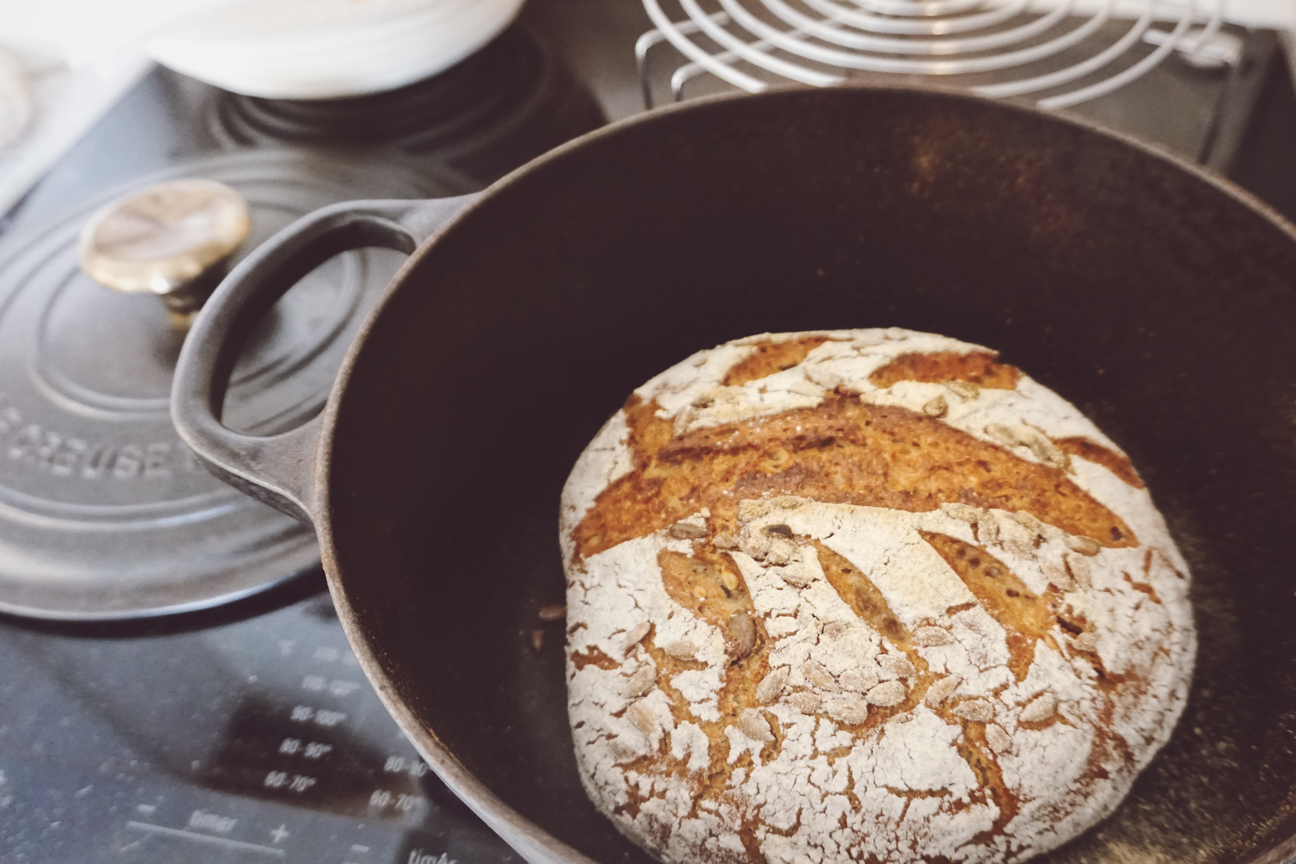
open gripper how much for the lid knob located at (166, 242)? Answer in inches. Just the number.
1.9
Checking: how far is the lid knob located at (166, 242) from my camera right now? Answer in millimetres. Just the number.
364
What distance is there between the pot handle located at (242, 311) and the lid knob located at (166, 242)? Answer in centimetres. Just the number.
10.4
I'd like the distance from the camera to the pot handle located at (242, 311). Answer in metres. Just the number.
0.287
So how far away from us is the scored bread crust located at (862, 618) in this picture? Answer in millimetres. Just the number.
295
